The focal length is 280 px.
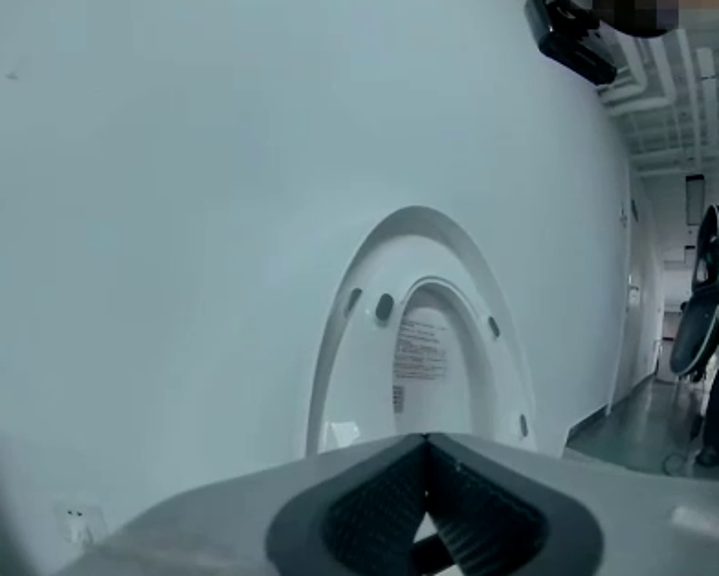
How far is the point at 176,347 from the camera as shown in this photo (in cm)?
32.1

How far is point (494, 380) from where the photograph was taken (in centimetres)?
39.8

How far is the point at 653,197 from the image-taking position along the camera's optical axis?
6.526ft

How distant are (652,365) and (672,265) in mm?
1979

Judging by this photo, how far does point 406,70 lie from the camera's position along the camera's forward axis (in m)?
0.479

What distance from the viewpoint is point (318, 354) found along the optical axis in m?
0.268

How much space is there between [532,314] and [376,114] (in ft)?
2.271

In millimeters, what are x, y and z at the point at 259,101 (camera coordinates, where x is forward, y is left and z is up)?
(355, 152, 264)

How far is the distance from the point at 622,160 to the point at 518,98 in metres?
1.773

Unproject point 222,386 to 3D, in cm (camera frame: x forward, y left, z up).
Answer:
(34.1, 18.0, -12.5)

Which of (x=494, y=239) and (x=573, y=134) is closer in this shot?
(x=494, y=239)

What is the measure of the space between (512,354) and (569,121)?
3.870 feet

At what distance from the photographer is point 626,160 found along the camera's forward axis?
5.013 feet

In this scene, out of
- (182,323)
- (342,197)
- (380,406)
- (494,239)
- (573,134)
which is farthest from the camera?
(573,134)

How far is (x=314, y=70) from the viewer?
1.283 feet

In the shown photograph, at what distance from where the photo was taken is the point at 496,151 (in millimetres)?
620

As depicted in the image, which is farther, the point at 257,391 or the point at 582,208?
the point at 582,208

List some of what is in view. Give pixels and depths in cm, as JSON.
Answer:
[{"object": "raised lid", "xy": [419, 349], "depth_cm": 41.6}]
